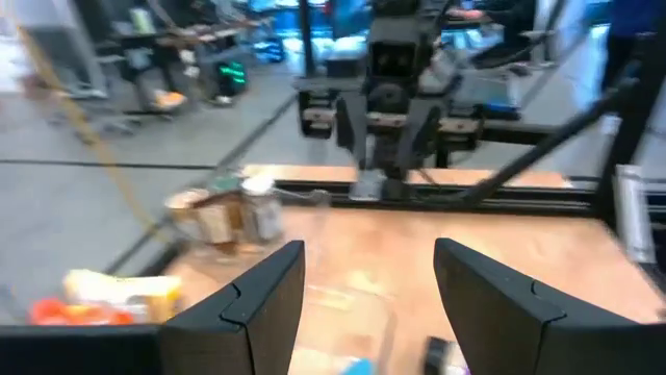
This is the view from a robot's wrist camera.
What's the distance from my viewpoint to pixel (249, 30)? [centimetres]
508.1 centimeters.

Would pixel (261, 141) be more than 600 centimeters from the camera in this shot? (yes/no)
No.

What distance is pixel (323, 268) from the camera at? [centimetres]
53.0 centimeters.

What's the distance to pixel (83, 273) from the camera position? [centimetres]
36.4 centimeters.

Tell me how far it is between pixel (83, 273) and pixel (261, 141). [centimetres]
297.1 centimeters.

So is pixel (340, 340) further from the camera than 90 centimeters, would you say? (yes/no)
No.

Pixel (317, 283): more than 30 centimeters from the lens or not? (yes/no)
Yes.

